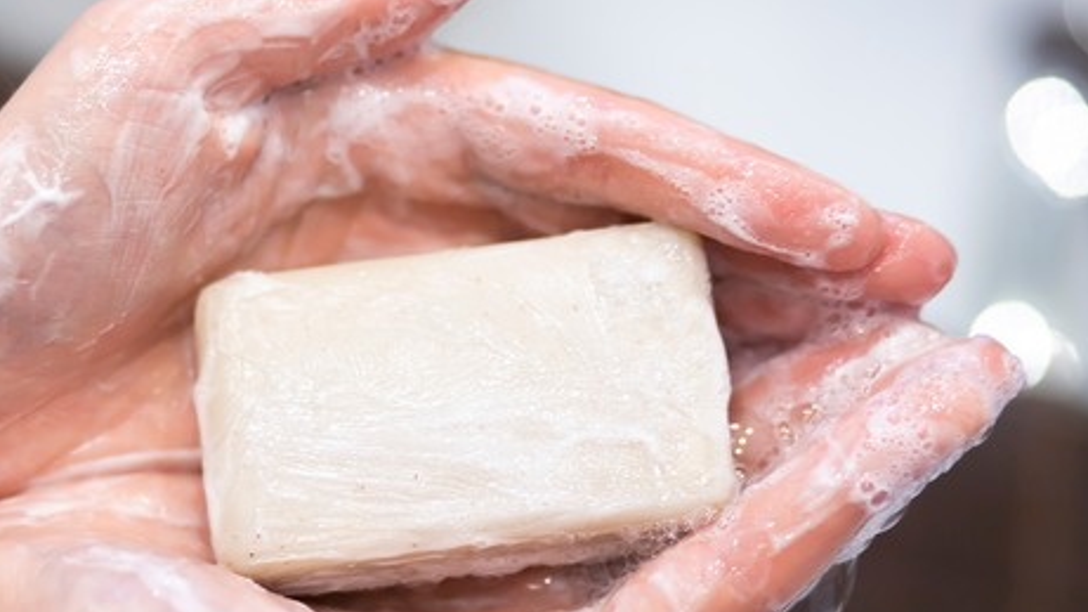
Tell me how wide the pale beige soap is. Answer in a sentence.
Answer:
In reality, the pale beige soap is 4.9 centimetres wide.
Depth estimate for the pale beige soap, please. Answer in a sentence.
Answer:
The pale beige soap sits 42.9 centimetres from the camera.
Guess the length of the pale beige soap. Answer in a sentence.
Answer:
Taking its longest dimension, the pale beige soap measures about 8.0 centimetres.
